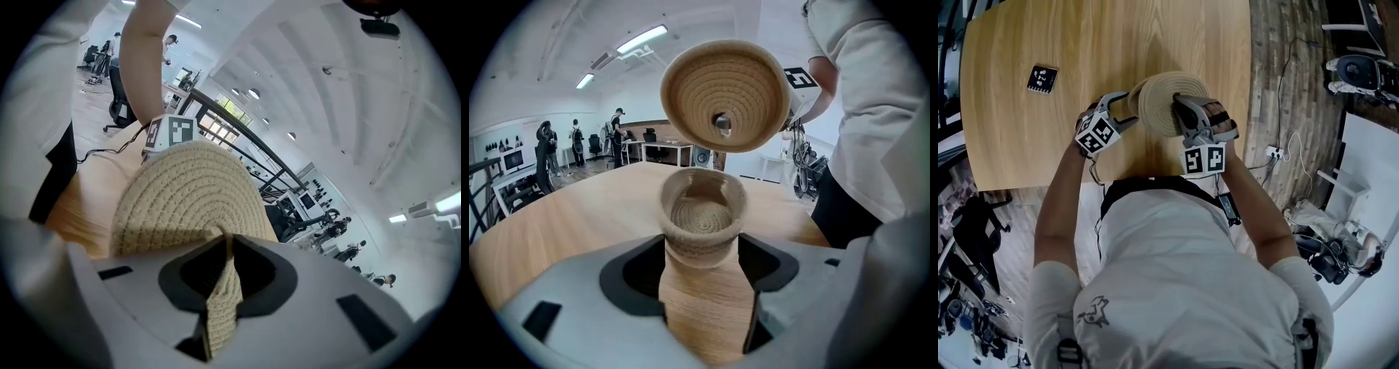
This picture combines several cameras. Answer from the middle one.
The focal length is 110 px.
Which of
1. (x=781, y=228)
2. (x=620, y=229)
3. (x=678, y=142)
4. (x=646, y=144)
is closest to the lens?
(x=620, y=229)

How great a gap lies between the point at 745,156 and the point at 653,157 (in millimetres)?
2697

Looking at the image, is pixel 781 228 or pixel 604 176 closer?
pixel 781 228

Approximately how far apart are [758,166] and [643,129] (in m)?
3.793

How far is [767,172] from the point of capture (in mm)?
2706

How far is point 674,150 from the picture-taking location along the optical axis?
3196 millimetres

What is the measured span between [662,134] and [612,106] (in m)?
2.773

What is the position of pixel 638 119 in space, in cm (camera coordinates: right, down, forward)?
(-215.9, -215.5, 308.0)

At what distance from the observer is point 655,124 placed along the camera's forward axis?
3.057 meters

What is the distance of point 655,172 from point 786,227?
1.691 feet

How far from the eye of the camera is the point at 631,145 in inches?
139.21

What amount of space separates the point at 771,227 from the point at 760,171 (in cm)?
294.6

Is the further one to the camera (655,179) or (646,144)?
(646,144)

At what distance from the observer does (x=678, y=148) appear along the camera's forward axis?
2.321 metres

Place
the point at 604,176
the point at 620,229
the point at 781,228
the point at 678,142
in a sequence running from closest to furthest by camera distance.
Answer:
the point at 620,229
the point at 781,228
the point at 604,176
the point at 678,142

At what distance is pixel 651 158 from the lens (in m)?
3.239

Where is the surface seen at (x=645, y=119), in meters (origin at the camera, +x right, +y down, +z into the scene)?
(-1.817, -2.047, 3.037)

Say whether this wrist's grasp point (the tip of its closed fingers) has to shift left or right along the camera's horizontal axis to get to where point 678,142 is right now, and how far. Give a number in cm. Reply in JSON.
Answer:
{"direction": "left", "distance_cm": 63.9}

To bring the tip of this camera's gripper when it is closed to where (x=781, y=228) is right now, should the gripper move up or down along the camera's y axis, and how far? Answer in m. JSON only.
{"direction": "down", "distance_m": 0.059}

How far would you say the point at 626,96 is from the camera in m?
2.776

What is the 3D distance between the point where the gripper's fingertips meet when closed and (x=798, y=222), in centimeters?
29.2

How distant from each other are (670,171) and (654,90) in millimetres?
3666

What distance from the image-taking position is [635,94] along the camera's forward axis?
2.714m

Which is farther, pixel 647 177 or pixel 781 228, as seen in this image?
pixel 647 177

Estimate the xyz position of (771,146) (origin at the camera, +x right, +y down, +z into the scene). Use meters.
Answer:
(1.809, -0.947, 2.442)

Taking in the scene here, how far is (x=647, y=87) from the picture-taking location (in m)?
2.551

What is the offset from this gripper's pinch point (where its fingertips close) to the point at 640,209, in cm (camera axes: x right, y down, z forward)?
(-15.6, 1.1, 12.8)
